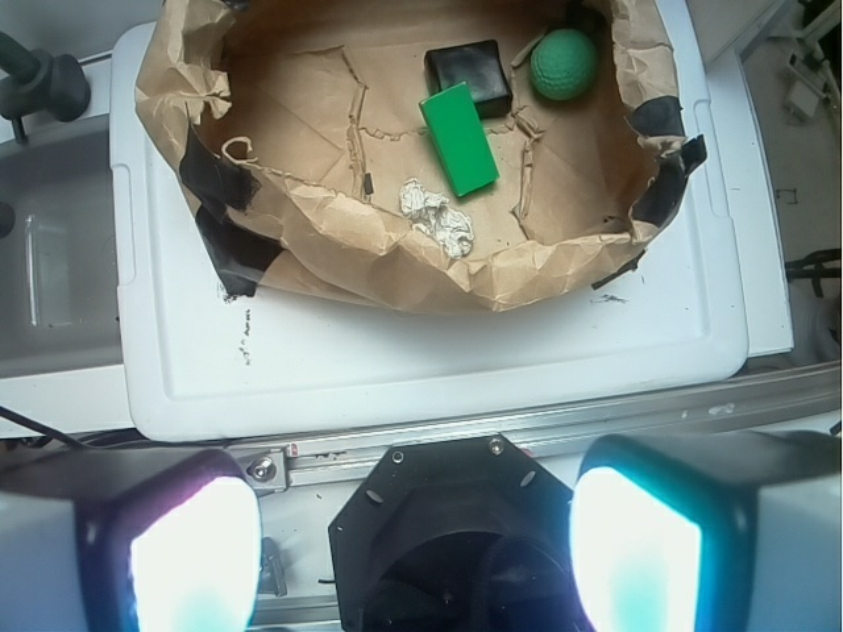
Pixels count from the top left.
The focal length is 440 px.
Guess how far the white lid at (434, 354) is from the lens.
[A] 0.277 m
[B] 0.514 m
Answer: [A]
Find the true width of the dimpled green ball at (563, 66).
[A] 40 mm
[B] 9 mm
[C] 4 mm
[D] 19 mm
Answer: [A]
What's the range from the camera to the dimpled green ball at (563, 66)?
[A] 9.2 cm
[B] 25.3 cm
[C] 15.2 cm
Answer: [B]
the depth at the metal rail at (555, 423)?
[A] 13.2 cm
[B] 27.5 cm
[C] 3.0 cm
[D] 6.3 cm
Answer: [B]
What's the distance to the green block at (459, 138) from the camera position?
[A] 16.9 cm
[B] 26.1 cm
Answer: [B]
